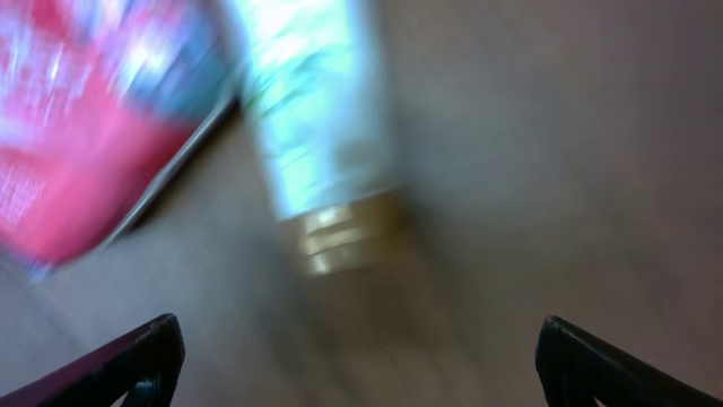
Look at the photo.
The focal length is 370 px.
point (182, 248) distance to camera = 0.198 metres
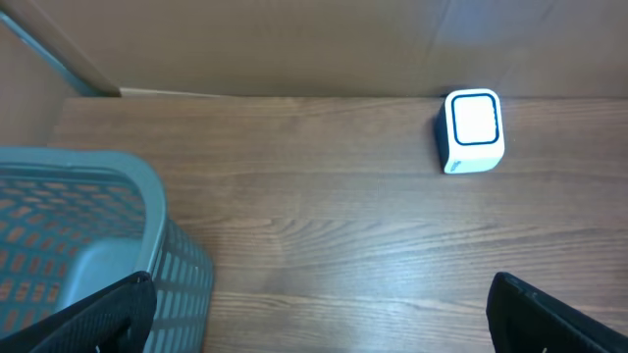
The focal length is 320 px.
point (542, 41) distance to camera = 0.496 metres
